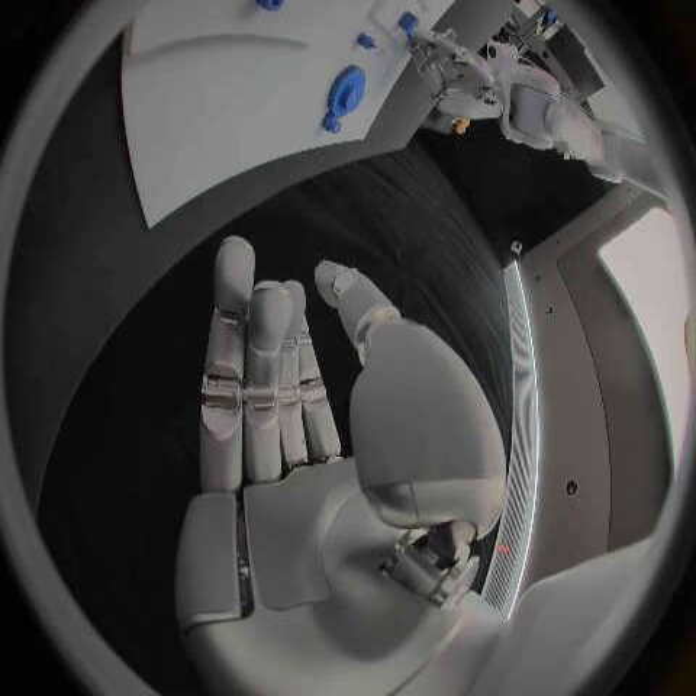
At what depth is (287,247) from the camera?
61.8 centimetres

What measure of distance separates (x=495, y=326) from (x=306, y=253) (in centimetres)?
172.8

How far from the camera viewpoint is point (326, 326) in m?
0.624

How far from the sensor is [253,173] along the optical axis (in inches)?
7.44

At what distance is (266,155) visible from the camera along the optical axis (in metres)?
0.169

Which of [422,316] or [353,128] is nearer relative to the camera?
[353,128]

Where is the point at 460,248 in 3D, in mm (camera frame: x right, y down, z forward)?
(1041, -696, 1462)

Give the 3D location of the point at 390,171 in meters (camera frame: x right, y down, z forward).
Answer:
(0.348, -1.013, 1.172)

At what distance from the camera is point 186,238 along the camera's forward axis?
0.162 m

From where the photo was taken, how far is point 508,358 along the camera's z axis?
1483mm

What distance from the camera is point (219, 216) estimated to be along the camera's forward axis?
0.619ft

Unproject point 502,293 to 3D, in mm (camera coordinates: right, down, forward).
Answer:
(1991, -533, 1920)

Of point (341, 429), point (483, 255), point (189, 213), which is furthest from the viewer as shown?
point (483, 255)

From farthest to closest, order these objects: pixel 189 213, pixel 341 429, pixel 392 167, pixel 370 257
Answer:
pixel 392 167 → pixel 370 257 → pixel 341 429 → pixel 189 213

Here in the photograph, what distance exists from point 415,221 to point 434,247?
192mm

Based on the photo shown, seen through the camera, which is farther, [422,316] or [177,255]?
[422,316]

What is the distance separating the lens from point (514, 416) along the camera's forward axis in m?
1.236

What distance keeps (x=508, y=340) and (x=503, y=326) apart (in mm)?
121

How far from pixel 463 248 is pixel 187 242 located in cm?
195.8

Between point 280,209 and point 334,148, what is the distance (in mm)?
431

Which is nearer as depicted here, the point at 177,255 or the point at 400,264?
the point at 177,255

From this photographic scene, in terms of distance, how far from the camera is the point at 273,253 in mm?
585

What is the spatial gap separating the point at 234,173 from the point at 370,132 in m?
0.341
